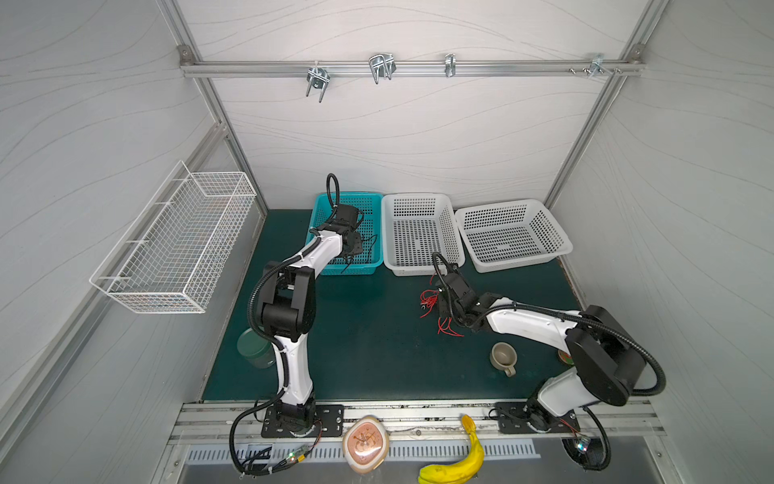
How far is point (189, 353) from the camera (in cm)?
80.4
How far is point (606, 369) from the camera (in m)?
0.444
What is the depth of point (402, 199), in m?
1.162
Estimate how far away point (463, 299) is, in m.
0.701
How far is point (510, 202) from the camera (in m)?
1.063
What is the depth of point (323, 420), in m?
0.750
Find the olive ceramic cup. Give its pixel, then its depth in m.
(503, 356), 0.855 m
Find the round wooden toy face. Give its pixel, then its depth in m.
(366, 435), 0.708 m
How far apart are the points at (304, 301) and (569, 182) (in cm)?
107.6
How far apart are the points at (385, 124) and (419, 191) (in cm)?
33.2
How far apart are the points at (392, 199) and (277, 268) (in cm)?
68.6
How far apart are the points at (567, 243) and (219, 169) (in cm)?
118.8
